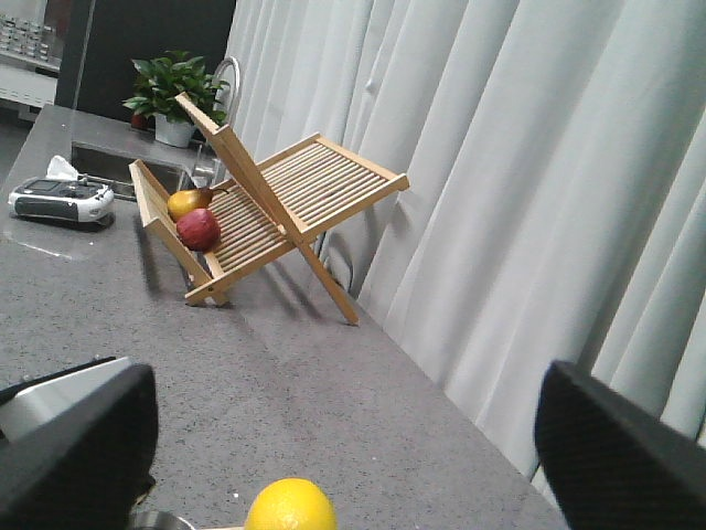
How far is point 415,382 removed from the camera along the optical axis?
803 millimetres

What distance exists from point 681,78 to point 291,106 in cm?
114.6

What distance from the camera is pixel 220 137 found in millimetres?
743

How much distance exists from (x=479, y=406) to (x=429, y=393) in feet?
0.237

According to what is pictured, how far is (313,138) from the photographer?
1226 millimetres

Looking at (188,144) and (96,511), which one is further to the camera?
(188,144)

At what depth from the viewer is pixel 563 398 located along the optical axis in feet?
0.328

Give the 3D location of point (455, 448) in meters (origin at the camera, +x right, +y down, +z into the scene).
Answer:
(0.120, 0.240, 0.665)

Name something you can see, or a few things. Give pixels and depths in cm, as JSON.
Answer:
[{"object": "wooden folding rack", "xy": [265, 209], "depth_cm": 85.1}, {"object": "grey counter", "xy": [331, 387], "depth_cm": 71.6}, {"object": "lemon", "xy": [289, 505], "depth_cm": 37.6}]

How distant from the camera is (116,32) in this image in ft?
7.183

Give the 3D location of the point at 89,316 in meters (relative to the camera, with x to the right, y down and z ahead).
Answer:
(-0.344, 0.081, 0.701)

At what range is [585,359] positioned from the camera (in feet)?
2.115

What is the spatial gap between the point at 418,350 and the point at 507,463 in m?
0.240

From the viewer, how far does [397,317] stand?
0.928 m

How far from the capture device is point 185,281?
901 mm

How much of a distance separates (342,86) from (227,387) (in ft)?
2.673

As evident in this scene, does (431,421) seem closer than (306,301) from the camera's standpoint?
Yes

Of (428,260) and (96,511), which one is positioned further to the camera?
(428,260)
